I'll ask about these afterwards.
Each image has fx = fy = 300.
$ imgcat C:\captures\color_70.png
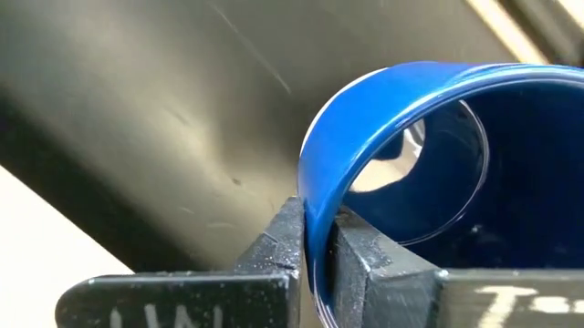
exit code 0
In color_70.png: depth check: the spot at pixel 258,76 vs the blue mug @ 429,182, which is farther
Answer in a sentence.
When the spot at pixel 258,76 and the blue mug @ 429,182 are compared by camera distance, the farther is the spot at pixel 258,76.

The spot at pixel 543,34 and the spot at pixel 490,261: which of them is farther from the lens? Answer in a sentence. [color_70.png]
Between the spot at pixel 490,261 and the spot at pixel 543,34, the one that lies farther from the camera is the spot at pixel 543,34.

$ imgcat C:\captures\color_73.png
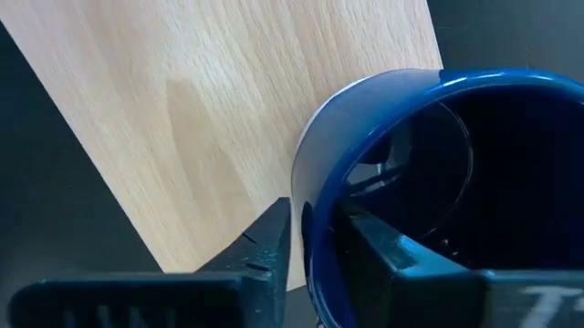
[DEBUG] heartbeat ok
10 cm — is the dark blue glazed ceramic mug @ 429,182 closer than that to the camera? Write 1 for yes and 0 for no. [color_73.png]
0

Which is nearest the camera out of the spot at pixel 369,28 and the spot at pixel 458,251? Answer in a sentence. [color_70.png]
Of the spot at pixel 458,251 and the spot at pixel 369,28, the one nearer the lens is the spot at pixel 458,251.

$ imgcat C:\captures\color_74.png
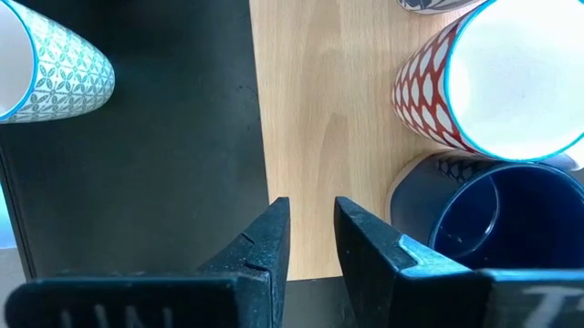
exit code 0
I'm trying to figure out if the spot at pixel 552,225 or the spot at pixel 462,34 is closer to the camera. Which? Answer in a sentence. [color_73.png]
Of the spot at pixel 552,225 and the spot at pixel 462,34, the camera is closer to the spot at pixel 552,225.

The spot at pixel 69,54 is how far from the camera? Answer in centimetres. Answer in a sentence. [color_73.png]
In camera coordinates, the spot at pixel 69,54 has a depth of 14.7 cm.

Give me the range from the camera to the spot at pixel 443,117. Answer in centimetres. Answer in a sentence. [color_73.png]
Seen from the camera, the spot at pixel 443,117 lies at a depth of 15.8 cm.

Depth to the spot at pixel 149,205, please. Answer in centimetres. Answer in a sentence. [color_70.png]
The range from the camera to the spot at pixel 149,205 is 22.1 cm.

